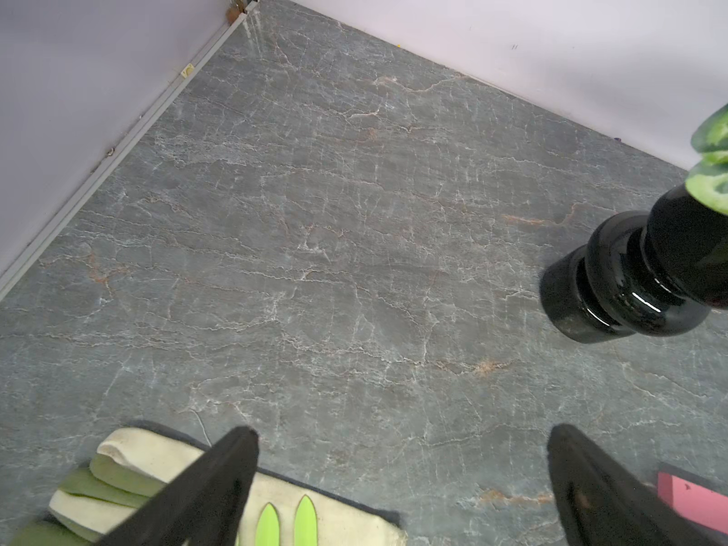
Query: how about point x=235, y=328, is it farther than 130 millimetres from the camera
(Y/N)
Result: Y
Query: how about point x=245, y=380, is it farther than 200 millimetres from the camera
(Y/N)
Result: Y
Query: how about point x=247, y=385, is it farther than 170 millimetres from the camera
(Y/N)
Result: Y
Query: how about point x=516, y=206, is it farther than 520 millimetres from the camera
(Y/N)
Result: N
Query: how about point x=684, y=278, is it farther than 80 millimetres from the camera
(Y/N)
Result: Y
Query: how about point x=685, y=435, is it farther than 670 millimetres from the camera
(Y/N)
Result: N
